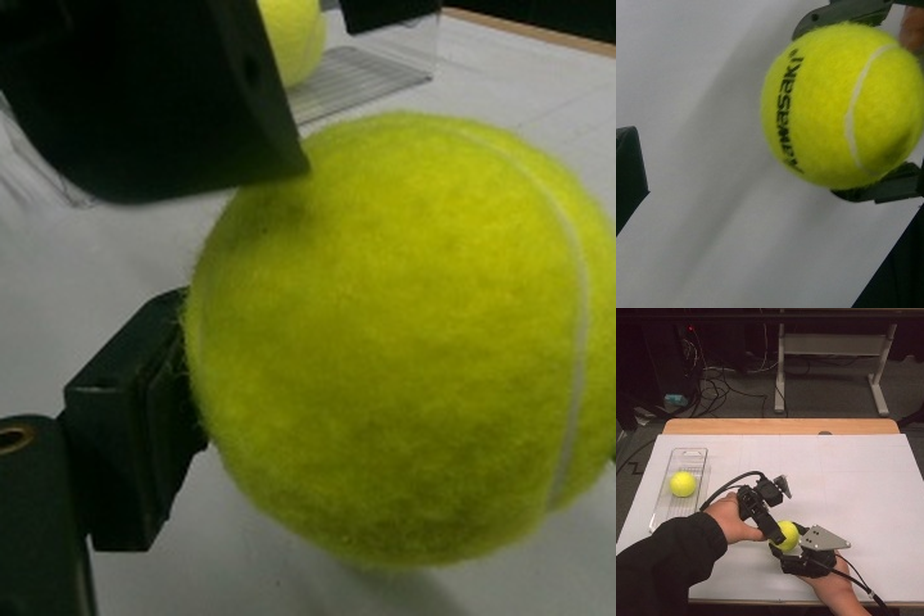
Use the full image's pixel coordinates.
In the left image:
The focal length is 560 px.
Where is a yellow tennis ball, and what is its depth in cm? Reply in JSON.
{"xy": [411, 334], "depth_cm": 4.9}
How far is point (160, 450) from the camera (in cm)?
7.0
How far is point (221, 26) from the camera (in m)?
0.040
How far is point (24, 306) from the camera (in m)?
0.201
